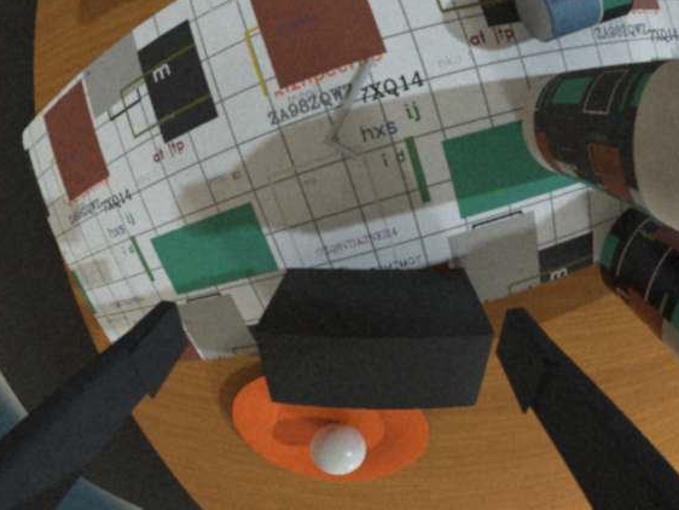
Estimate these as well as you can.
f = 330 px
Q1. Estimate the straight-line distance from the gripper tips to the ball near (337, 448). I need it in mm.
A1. 164 mm.

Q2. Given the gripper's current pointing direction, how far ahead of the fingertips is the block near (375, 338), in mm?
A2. 27 mm.

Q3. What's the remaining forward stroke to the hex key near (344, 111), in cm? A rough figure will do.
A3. 9 cm.

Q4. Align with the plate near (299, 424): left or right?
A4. Left.

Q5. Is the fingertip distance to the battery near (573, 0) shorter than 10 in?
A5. Yes.

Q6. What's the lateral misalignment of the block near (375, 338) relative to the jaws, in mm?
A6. Right: 13 mm.

